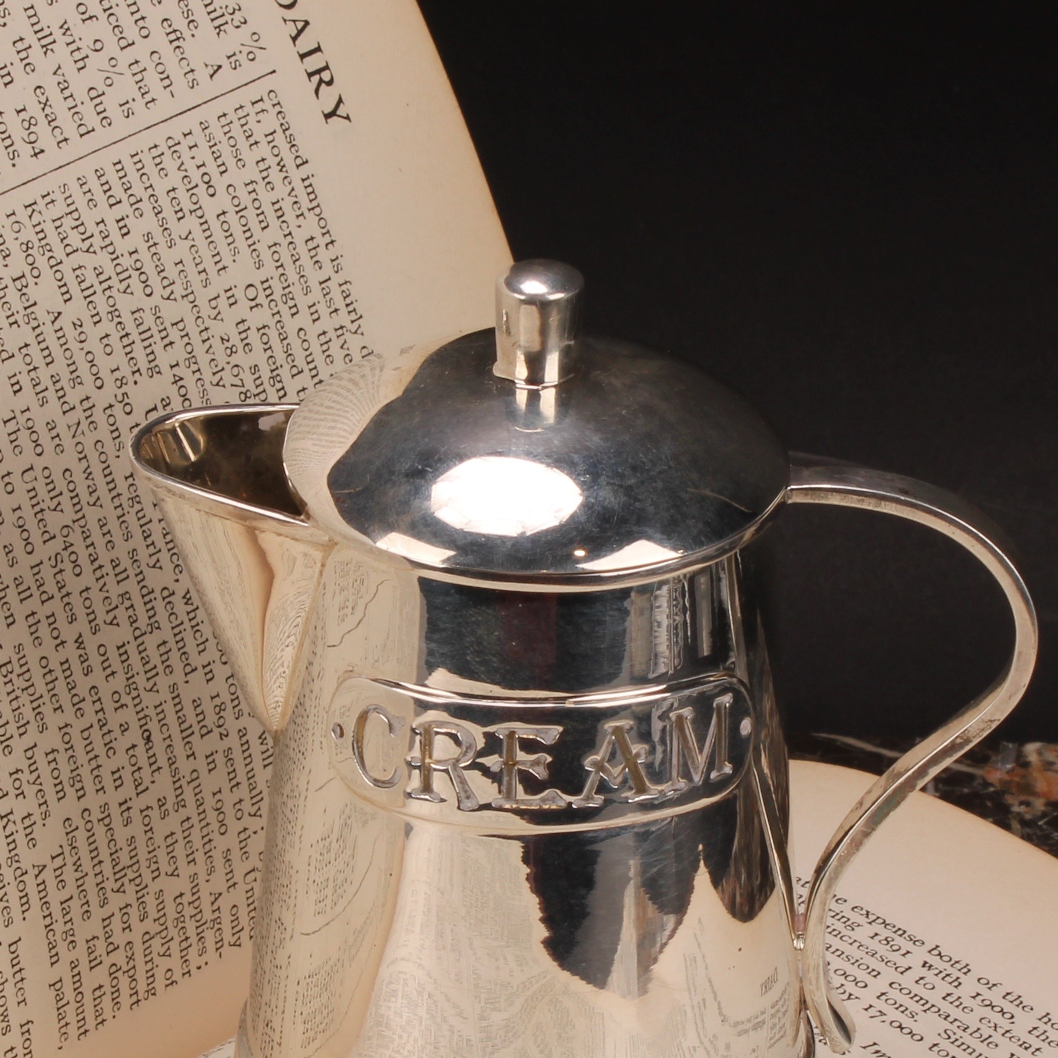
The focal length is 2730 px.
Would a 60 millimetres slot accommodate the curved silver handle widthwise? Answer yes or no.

Yes.

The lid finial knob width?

9 millimetres.

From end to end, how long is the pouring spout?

35 millimetres.

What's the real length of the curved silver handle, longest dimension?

61 millimetres.

